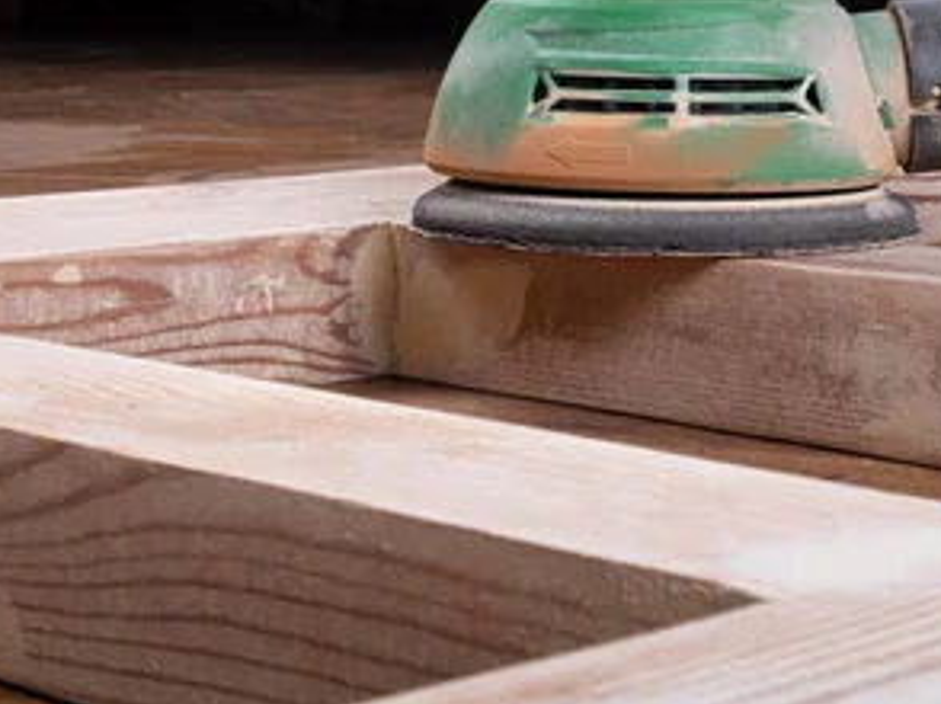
Quick question, how long is the sander base plate, in cm? Looks like 12.5 cm.
